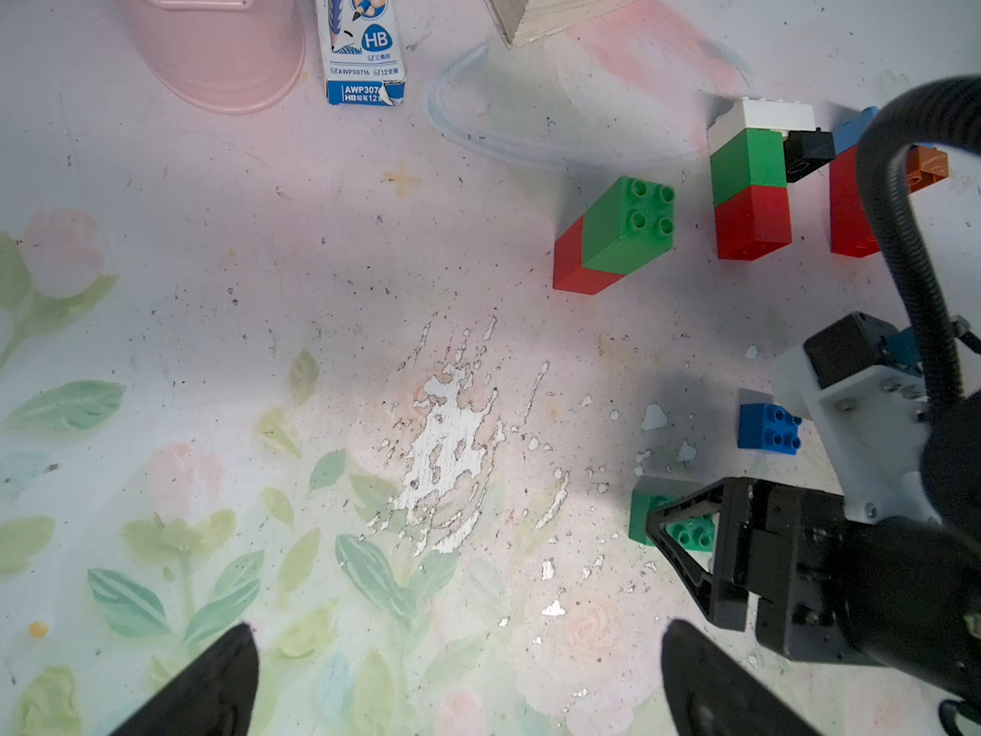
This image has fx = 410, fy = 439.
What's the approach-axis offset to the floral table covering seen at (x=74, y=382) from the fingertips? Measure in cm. 13.7 cm
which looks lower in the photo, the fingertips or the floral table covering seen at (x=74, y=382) the fingertips
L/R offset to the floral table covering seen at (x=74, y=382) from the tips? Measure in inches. 8.1 in left
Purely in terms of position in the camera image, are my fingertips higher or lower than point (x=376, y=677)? higher
